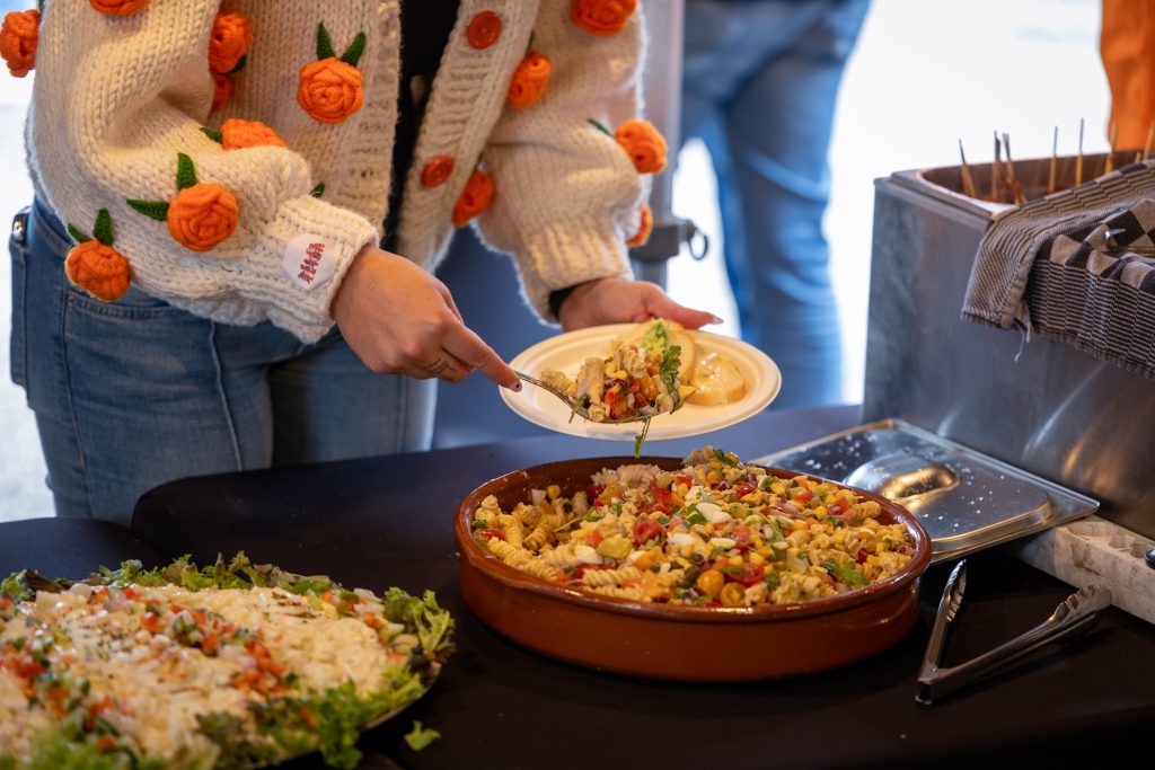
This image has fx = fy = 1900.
[request] So how far away from us is the stainless steel tray in this picture?
[reply] 1.65 metres.
[request] How much farther off is the knit sleeve cuff at <303, 263> than the clay serving bowl at <676, 624>?
[reply] 0.21 metres.
[request] Which one's further back, the metal tongs or the white paper plate?
[reply] The white paper plate.
[request] Say the depth of the spot at <288, 44>.
[reply] 1.65 metres.
[request] Depth estimate for the spot at <356, 147>, please.
[reply] 1.72 metres.
[request] How much is the distance from the stainless steel tray at <940, 484> to the knit sleeve cuff at <303, 263>?
[reply] 0.58 metres.
[request] For this image, determine the depth of the spot at <611, 251>.
[reply] 1.88 metres.
[request] Can you tell how far the spot at <1054, 255> is from the camera?
[reply] 1.57 metres.
